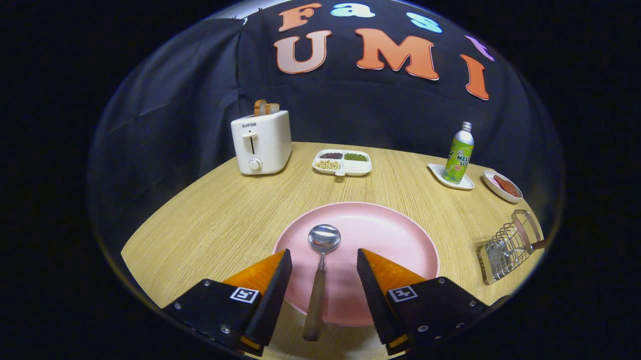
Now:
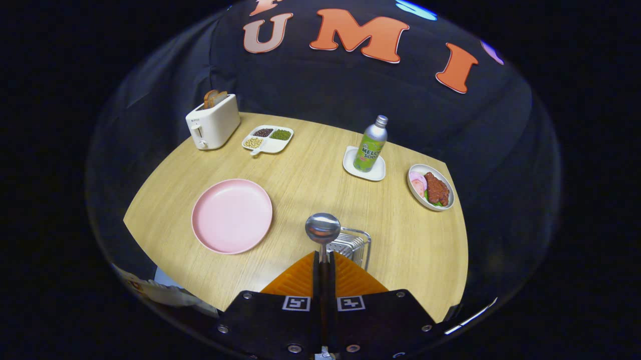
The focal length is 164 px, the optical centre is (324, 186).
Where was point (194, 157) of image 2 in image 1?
[238, 184]
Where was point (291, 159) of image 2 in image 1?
[385, 180]
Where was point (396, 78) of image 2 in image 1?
[438, 94]
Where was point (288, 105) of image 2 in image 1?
[338, 133]
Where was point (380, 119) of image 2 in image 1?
[467, 123]
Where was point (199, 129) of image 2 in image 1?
[251, 140]
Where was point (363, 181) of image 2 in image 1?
[461, 191]
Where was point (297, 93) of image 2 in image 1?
[347, 118]
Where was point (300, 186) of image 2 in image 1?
[420, 205]
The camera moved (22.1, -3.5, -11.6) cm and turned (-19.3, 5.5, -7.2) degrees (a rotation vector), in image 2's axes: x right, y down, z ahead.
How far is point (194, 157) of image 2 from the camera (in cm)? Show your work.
Same point in image 1: (238, 184)
Lens distortion: too large to triangulate
Depth ≈ 43.5 cm
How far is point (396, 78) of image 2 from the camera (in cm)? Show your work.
Same point in image 1: (438, 94)
Lens distortion: too large to triangulate
Depth ≈ 44.3 cm
